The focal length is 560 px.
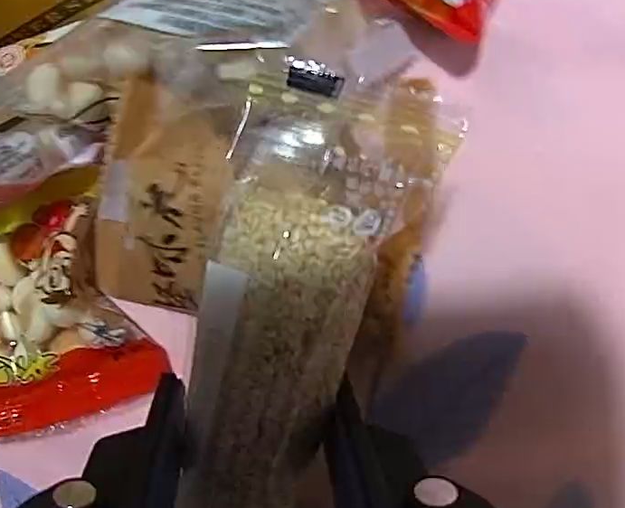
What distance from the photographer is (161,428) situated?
0.10 metres

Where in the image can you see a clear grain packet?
[290, 282]

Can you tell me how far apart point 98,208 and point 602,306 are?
0.439 feet

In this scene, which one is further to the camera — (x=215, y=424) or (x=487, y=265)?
(x=487, y=265)

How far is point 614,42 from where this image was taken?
135 millimetres

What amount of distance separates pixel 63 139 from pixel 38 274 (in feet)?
0.13

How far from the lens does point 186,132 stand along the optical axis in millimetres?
124

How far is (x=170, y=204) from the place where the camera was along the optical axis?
0.422 feet

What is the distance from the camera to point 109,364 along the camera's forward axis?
0.476 ft

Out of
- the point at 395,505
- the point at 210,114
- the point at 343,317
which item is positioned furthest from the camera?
the point at 210,114

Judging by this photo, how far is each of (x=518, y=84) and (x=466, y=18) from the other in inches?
0.93

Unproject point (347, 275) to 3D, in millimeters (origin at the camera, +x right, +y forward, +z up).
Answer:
(6, 95, -4)

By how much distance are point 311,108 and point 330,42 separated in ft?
0.06

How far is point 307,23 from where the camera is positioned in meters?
0.11

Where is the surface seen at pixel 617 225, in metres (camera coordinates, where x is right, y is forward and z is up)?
(0.077, 0.125, 0.007)

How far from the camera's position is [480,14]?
0.14 metres

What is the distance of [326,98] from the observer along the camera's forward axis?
108 mm

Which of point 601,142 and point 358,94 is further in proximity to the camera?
point 601,142
